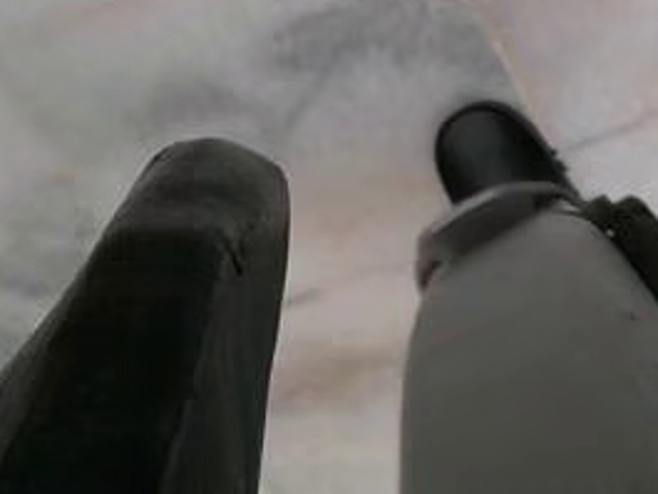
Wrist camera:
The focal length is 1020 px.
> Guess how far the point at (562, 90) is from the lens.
Around 0.611 metres.
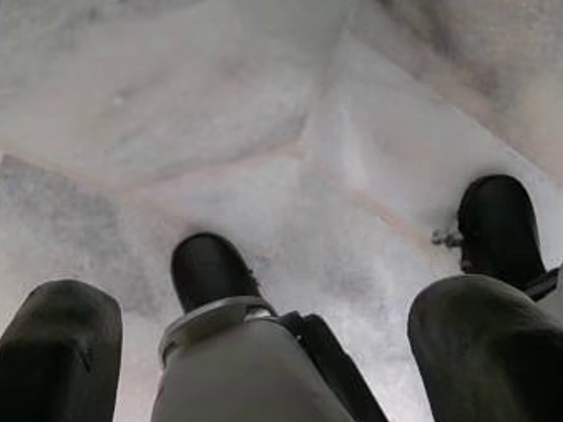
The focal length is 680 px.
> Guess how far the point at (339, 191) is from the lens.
Around 0.642 metres.
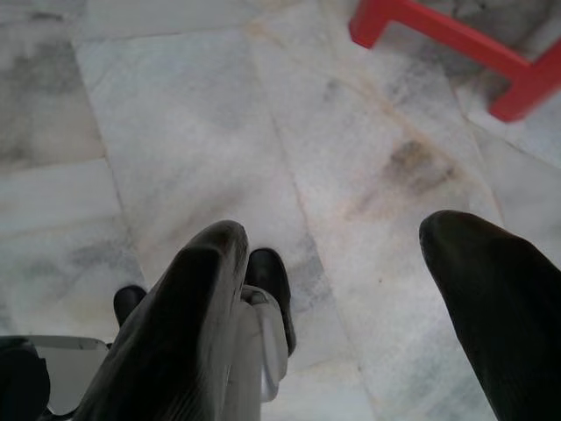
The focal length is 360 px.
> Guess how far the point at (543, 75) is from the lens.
Around 0.491 metres.
